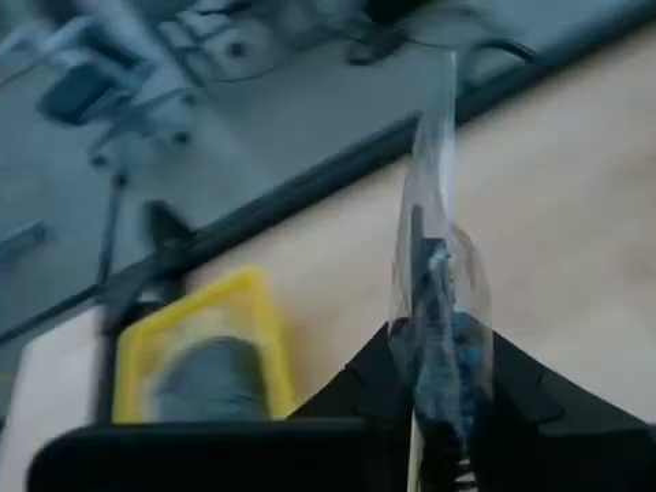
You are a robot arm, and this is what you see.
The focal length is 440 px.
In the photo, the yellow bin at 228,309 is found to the left of the gripper.
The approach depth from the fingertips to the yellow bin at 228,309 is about 7.3 in.
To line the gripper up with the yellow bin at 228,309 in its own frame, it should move 4.8 in to the left and 3.6 in down.
